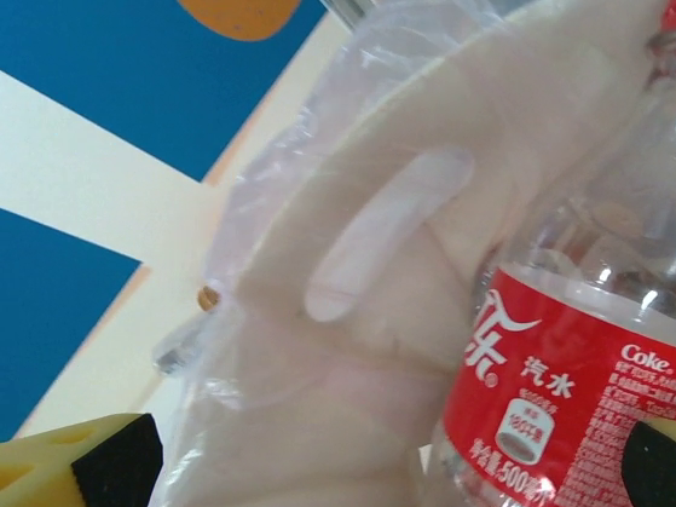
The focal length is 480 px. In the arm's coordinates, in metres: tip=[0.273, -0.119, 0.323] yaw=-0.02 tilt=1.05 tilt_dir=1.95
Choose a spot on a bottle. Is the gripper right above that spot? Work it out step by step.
Bottle: pixel (600, 334)
Going straight down, the gripper lands at: (503, 460)
Gap right in the picture: about 0.033 m
Gap up in the picture: about 0.028 m
Picture right, in the arm's axes = (cos(yaw), sin(yaw)) = (cos(-0.02), sin(-0.02)) = (1.000, -0.020)
Picture up, in the arm's axes = (-sin(yaw), cos(yaw)) = (0.020, 1.000)
Move = gap right * picture right + gap up * picture up = 0.033 * (1.000, -0.020) + 0.028 * (0.020, 1.000) = (0.034, 0.027) m
Target = tip + move = (0.273, -0.119) + (0.034, 0.027) = (0.307, -0.092) m
Length of the move = sqrt(0.034^2 + 0.027^2) = 0.043 m
Lined up (within 0.02 m)? 0.043 >= 0.02, so no
